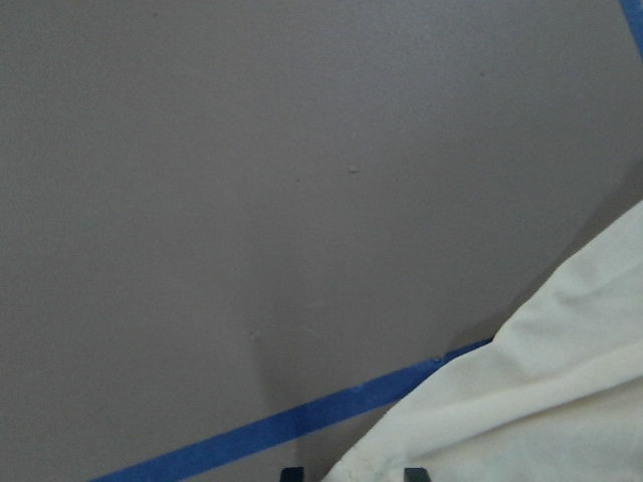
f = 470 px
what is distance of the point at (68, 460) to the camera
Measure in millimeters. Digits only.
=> 151
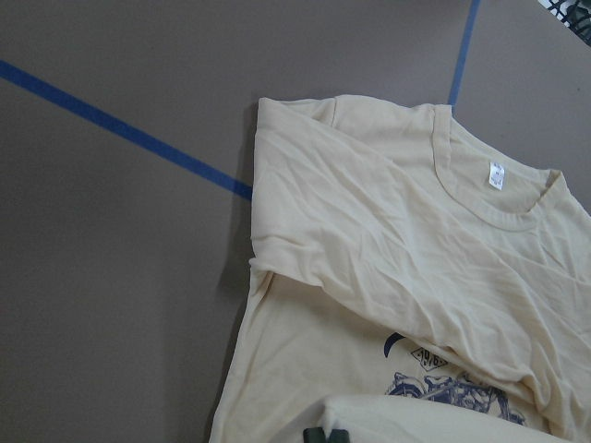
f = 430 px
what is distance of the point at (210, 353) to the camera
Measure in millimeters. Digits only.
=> 285
